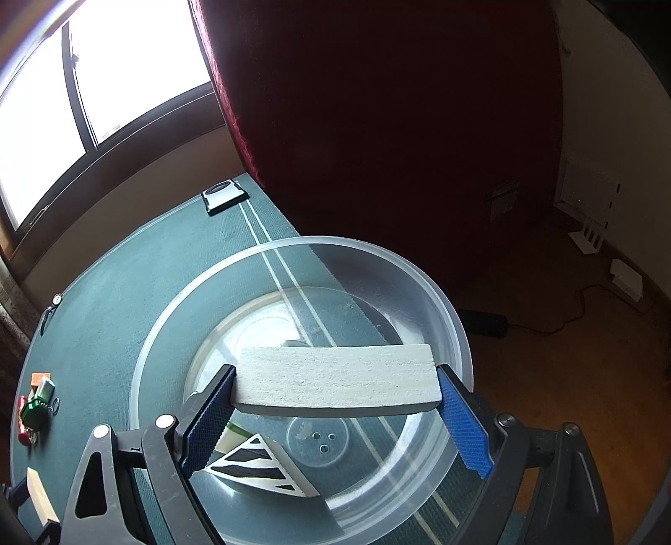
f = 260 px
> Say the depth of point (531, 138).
73.1 cm
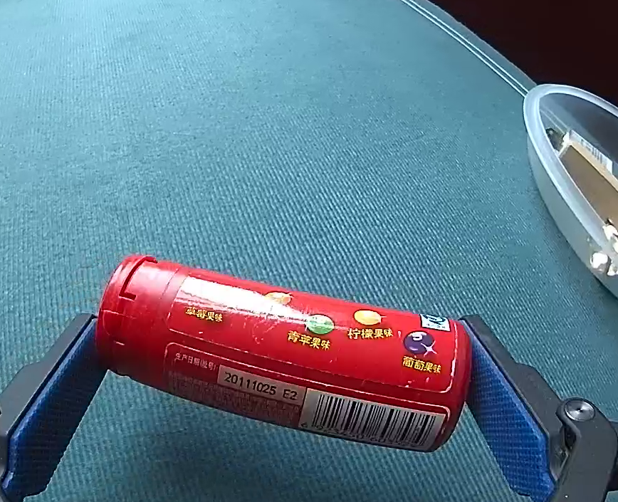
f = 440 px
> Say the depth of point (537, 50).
75.1 cm
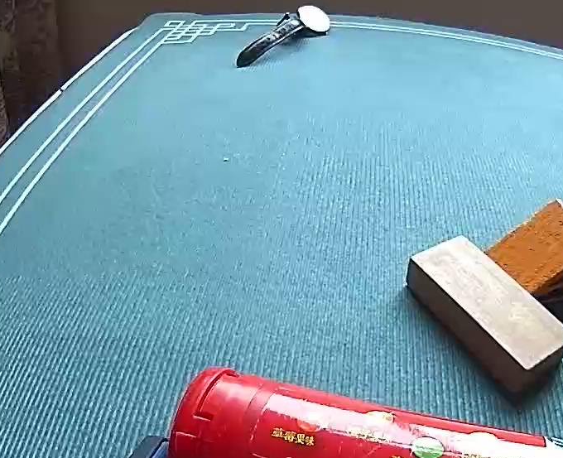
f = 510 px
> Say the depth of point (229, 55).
37.8 cm
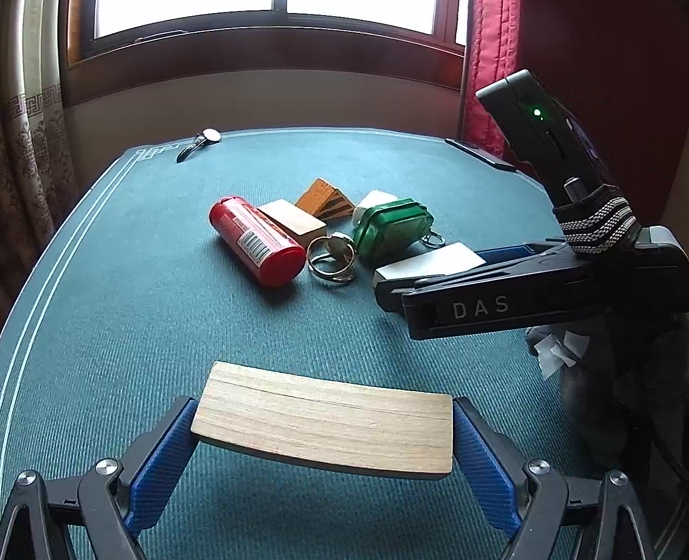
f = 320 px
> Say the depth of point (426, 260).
21.7 cm
